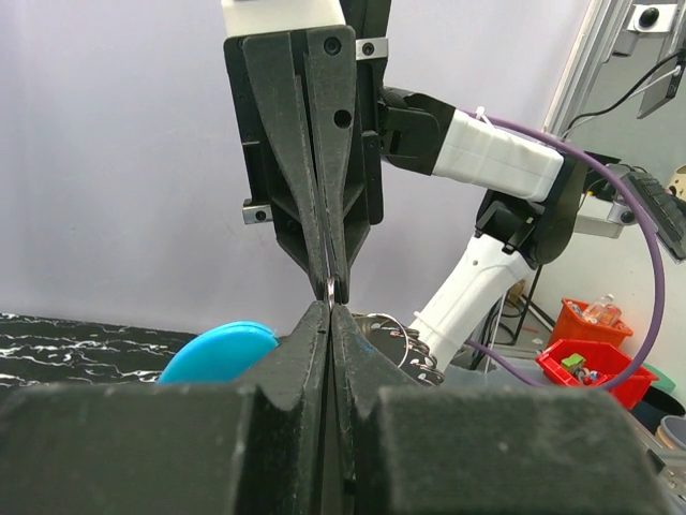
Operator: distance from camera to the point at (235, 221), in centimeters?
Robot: 69.1 cm.
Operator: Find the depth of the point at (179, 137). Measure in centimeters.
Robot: 62.9 cm.
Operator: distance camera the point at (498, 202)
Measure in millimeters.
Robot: 492 mm.
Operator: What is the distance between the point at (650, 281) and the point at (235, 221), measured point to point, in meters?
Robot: 2.515 m.
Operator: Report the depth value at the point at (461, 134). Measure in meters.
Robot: 0.348 m.
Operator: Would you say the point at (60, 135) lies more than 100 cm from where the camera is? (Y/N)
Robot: N.
